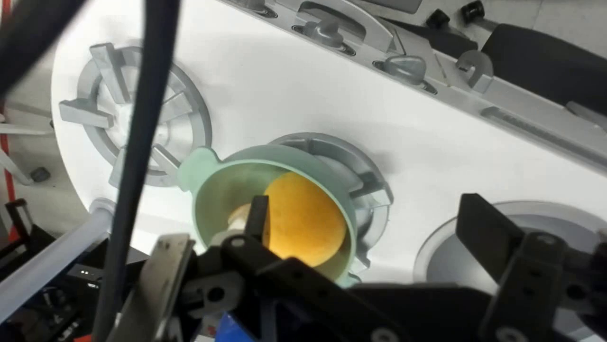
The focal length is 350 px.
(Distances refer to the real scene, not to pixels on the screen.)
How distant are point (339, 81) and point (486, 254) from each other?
0.164 meters

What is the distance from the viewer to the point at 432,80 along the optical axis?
331mm

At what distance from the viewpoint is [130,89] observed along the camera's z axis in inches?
11.76

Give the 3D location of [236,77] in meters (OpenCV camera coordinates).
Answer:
(-0.053, -0.076, 0.280)

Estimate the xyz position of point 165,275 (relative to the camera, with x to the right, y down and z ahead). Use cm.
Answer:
(-3.9, 2.9, 9.8)

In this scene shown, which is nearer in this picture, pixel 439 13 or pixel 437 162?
pixel 437 162

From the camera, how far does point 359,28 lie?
361mm

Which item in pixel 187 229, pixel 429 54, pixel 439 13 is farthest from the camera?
pixel 439 13

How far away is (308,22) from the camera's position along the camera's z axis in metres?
0.301

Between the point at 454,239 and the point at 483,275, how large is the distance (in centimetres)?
4.7

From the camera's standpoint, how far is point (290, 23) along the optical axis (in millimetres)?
291

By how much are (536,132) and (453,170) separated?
0.082 meters

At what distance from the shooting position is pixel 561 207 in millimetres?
260

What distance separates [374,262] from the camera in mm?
328

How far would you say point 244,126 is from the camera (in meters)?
0.299

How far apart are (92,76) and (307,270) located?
305mm

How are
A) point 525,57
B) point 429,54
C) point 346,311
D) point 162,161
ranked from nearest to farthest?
point 346,311
point 162,161
point 429,54
point 525,57

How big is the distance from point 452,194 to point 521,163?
0.053 m

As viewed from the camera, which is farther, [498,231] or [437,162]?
[437,162]

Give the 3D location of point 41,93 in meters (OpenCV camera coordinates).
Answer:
(-1.159, -0.343, 1.540)

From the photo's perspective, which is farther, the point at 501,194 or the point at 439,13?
the point at 439,13

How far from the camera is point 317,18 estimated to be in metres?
0.351

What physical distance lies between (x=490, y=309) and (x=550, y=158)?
0.724 ft
